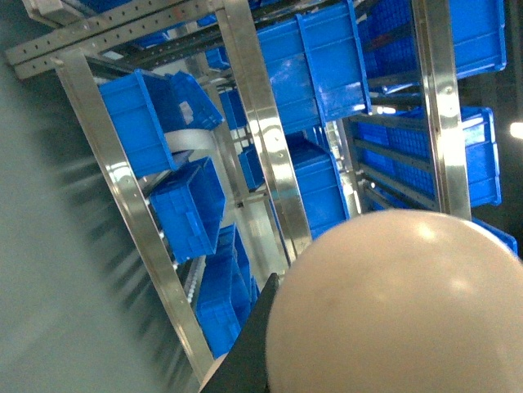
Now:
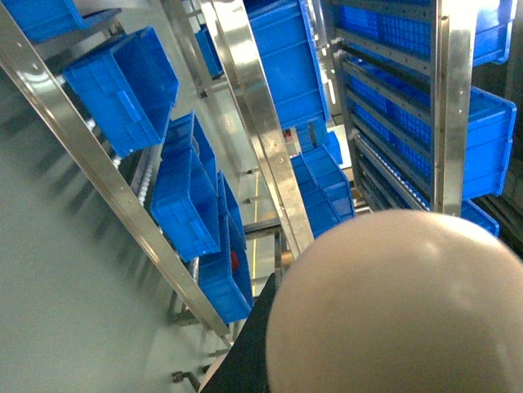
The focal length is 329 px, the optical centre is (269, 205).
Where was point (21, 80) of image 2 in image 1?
[123, 205]
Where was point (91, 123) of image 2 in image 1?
[162, 234]
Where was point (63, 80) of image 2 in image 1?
[148, 202]
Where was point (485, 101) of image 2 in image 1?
hidden
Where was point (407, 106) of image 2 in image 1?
hidden
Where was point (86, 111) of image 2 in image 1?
[160, 225]
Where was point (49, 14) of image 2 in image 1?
[151, 160]
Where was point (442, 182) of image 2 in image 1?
hidden
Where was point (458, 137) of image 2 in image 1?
hidden
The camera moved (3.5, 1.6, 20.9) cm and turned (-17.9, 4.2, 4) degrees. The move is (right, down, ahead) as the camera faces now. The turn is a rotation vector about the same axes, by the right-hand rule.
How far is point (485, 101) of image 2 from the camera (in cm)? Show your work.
In image 1: hidden, so can't triangulate
Depth by eye ~ 100.6 cm
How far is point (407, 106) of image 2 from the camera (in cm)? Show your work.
In image 1: hidden, so can't triangulate
Depth by eye ~ 129.7 cm
